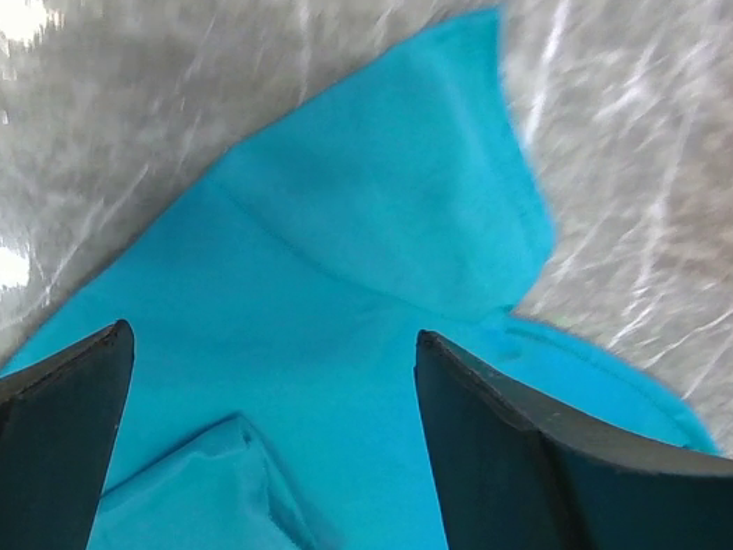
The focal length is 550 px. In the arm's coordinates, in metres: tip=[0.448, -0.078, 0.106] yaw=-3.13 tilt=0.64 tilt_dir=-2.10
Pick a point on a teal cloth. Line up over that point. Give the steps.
Teal cloth: pixel (377, 218)
Going straight down, the gripper lands at: (202, 246)
Gap right in the picture ≈ 0.081 m
Gap up in the picture ≈ 0.007 m
Picture right, in the arm's axes = (cos(yaw), sin(yaw)) = (cos(-3.13), sin(-3.13)) = (-1.000, -0.012)
Picture up, in the arm's axes = (-sin(yaw), cos(yaw)) = (0.012, -1.000)
Move = gap right × picture right + gap up × picture up = 0.081 × (-1.000, -0.012) + 0.007 × (0.012, -1.000) = (-0.081, -0.008) m
New position = tip + move = (0.448, -0.078) + (-0.081, -0.008) = (0.367, -0.086) m
Length of the move = √((-0.081)² + (-0.008)²) = 0.081 m
Already lined up (within 0.02 m)? 0.081 ≥ 0.02, so no
